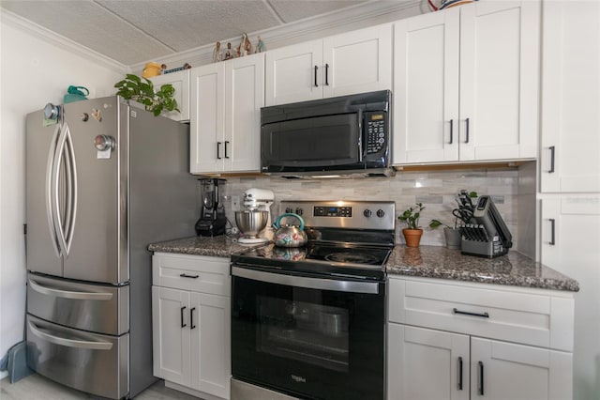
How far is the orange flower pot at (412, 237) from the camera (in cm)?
172.8
